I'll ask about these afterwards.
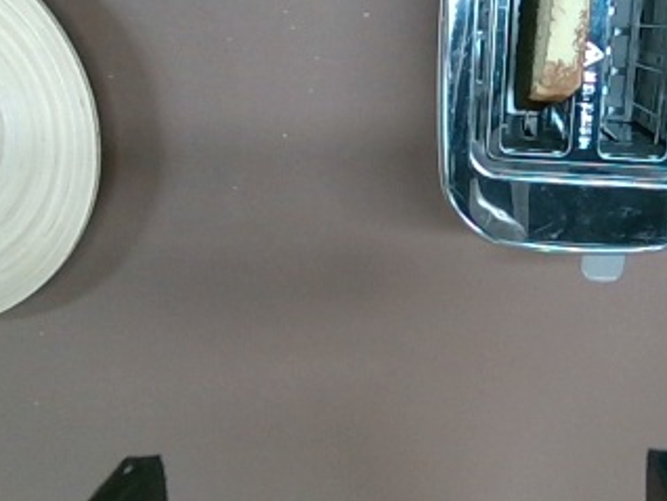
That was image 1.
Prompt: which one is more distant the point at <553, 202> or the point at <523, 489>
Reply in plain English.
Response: For the point at <553, 202> versus the point at <523, 489>, the deeper object is the point at <523, 489>.

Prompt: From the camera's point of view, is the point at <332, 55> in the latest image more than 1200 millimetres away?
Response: no

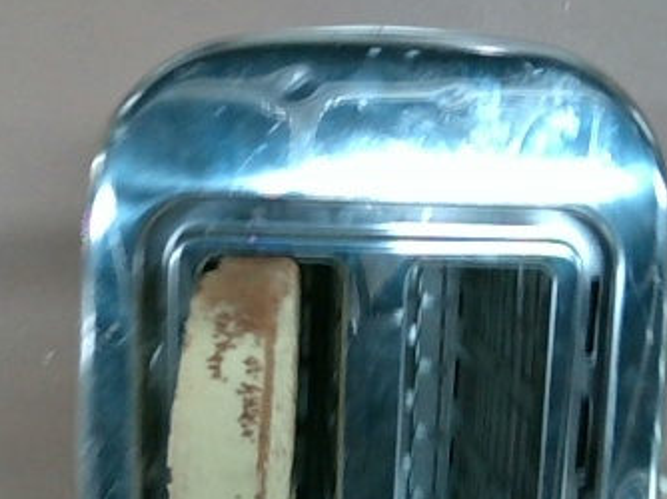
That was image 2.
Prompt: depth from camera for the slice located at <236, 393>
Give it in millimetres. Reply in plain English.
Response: The z-distance from the camera to the slice located at <236, 393> is 128 millimetres.

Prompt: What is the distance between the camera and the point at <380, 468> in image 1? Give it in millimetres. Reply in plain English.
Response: The camera sees the point at <380, 468> in image 1 at a depth of 684 millimetres.

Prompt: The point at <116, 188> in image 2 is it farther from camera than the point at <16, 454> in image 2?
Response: no

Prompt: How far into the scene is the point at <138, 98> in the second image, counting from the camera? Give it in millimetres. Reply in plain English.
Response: The camera sees the point at <138, 98> in the second image at a depth of 189 millimetres.

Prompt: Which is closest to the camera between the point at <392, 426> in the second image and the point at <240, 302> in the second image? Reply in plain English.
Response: Checking the point at <392, 426> in the second image against the point at <240, 302> in the second image, the one with less depth is the point at <240, 302> in the second image.

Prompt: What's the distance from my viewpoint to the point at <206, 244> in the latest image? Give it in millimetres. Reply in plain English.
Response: Seen from the camera, the point at <206, 244> in the latest image lies at a depth of 189 millimetres.

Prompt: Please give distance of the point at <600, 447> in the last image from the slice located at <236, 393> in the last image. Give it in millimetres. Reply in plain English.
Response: The estimated distance from the slice located at <236, 393> in the last image to the point at <600, 447> in the last image is 116 millimetres.

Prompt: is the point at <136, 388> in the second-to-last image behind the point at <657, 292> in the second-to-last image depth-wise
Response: yes

